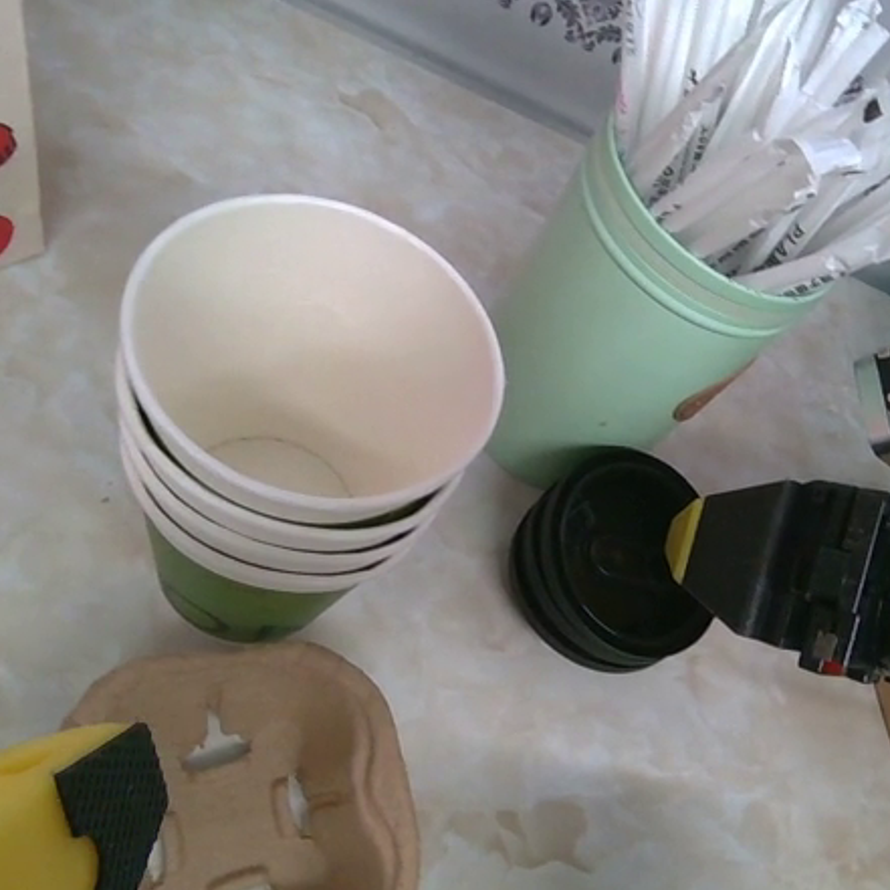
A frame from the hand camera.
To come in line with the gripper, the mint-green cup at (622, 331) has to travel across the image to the left.
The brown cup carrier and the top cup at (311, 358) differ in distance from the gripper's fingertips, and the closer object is the top cup.
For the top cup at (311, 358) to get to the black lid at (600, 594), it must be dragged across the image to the right.
